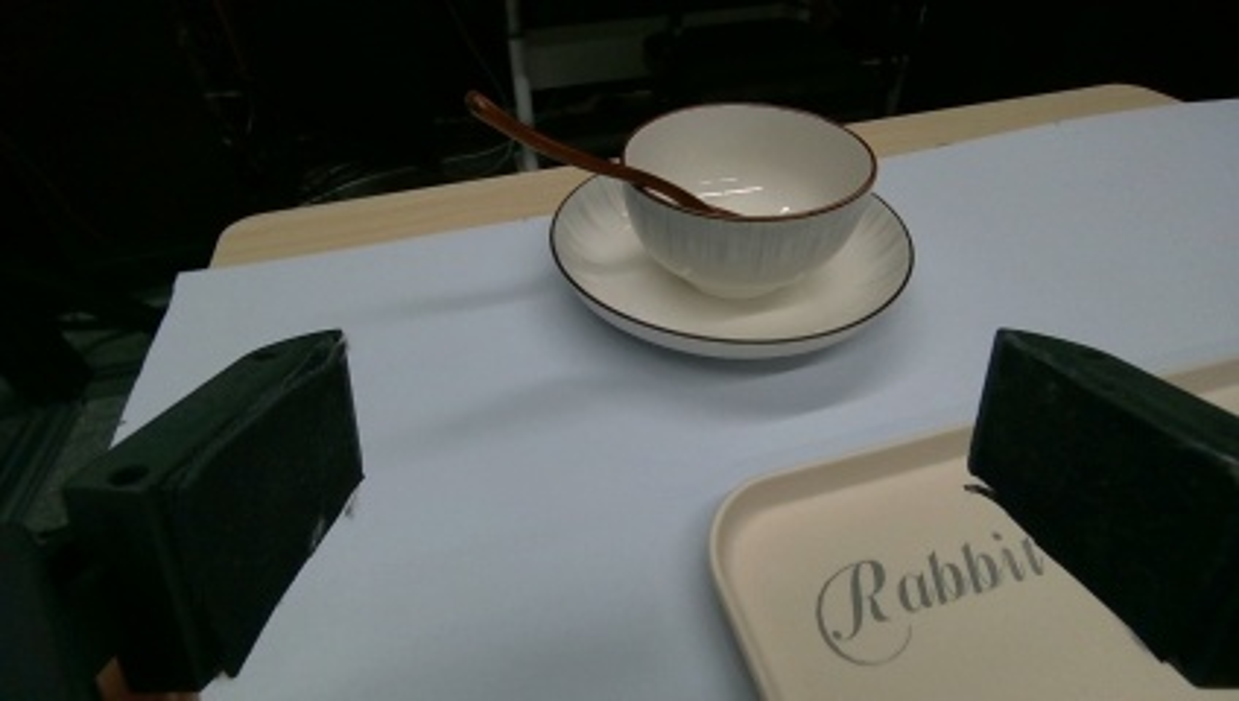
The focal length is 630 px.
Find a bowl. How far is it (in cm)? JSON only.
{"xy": [775, 165], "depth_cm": 32.9}
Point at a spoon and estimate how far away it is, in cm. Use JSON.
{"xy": [562, 150], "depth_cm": 24.2}
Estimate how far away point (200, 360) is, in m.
0.304
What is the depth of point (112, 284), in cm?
135.1
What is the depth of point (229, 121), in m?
1.550
